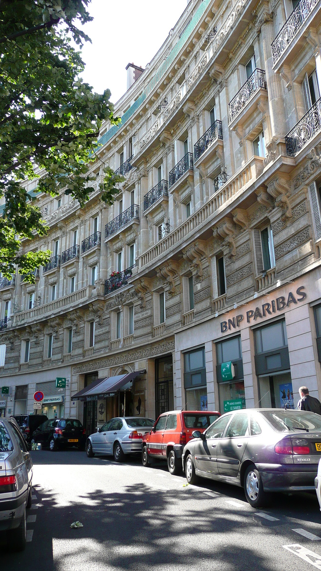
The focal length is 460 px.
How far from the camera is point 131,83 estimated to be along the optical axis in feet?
117

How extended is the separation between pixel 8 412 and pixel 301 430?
31.9 metres

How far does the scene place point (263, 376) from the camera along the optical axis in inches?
584

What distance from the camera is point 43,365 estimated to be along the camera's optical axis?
109ft

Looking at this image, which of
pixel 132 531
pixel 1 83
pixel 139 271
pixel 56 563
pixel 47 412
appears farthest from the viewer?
pixel 47 412

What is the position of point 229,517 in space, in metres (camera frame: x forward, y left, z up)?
(6.37, -0.95, -3.21)

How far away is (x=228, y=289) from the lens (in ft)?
55.8

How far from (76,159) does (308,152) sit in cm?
662

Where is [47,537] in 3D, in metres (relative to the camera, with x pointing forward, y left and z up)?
(5.82, 1.43, -3.18)

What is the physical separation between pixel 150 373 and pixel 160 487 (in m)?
13.3

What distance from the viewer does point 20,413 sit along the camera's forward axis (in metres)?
34.7

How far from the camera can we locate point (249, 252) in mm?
16031

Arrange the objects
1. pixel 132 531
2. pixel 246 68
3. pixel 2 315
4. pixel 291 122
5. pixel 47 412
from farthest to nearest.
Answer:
pixel 2 315, pixel 47 412, pixel 246 68, pixel 291 122, pixel 132 531

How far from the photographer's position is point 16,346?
120 feet

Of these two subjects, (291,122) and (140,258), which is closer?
(291,122)

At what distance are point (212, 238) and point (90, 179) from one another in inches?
269

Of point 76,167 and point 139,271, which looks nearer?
point 76,167

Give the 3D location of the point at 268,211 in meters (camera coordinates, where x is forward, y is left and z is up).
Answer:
(15.04, -3.54, 2.40)

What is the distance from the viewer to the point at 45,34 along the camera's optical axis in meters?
10.8

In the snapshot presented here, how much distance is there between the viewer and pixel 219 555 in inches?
190

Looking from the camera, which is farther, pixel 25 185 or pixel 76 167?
pixel 25 185

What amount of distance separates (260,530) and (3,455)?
10.6 feet

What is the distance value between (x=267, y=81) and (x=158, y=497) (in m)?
13.9
